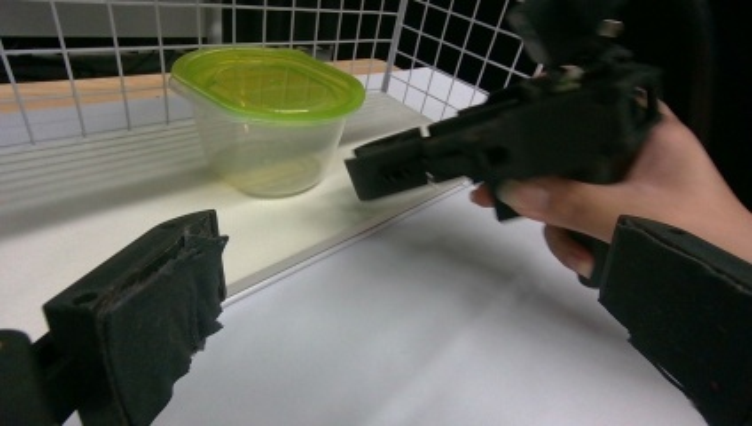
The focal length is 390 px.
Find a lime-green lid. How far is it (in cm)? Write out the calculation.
Position in the image: (266, 82)
Opposite edges: (183, 85), (360, 85)
Size in pixels = 360 − 183 = 177 px
Physical size ≈ 10.4 cm
Distance = focal length × physical size ÷ size in pixels = 390 × 10.4 ÷ 177 = 22.9 cm
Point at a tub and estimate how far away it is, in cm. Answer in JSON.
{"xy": [270, 148], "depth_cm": 20.9}
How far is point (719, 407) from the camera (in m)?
0.066
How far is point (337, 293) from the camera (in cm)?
21.0
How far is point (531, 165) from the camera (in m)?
0.155
